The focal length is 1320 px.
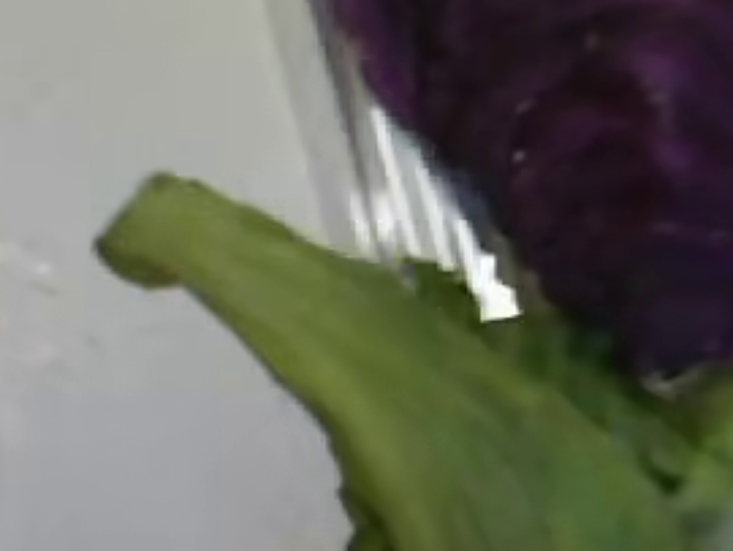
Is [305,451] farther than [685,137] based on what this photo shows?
Yes

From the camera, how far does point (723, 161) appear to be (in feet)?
0.715

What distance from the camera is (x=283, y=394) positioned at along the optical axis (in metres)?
0.260

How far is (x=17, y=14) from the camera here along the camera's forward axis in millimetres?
266

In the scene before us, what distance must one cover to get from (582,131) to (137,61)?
0.093 metres

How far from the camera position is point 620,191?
0.220 meters

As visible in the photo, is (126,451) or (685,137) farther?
(126,451)

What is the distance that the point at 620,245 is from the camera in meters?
0.221

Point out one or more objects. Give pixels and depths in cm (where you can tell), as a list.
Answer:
- leaf (414,405)
- purple cabbage (709,80): 21.9 cm

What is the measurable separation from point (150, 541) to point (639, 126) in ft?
0.401

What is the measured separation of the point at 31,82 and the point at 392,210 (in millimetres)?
75

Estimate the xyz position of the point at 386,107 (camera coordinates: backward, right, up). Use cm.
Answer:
(-25.5, 0.4, 3.2)

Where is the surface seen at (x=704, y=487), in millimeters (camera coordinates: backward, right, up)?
(-238, 62, -39)

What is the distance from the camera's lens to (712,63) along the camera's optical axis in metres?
0.220

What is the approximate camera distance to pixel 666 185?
21.7cm

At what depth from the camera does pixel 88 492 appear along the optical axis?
259 mm
